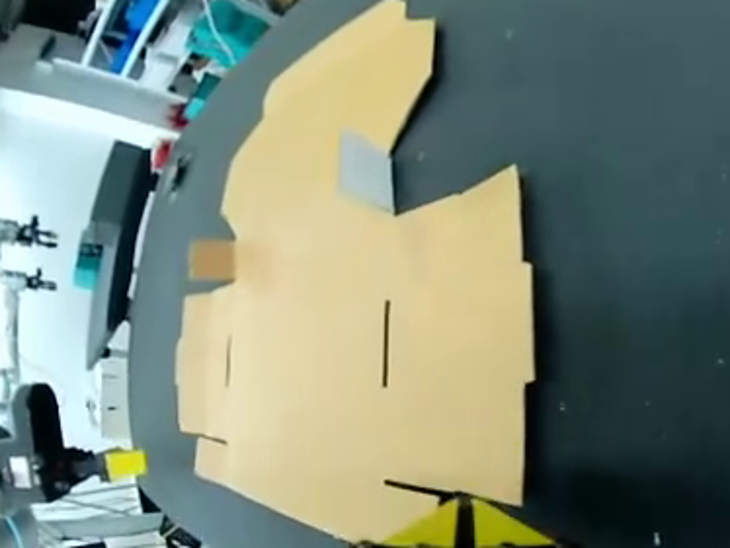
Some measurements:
- camera distance: the surface at <578, 537> less than the cardboard at <356, 353>?
- yes
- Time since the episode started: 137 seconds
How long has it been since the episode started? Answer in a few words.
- 137 seconds
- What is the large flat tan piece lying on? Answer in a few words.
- A dark grey table surface
- Estimate depth: the surface at <266, 509>.
- 26.7 cm
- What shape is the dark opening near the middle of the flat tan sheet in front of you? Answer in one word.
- Slit
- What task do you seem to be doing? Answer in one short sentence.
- I seem to be folding a flat cardboard blank into a box.
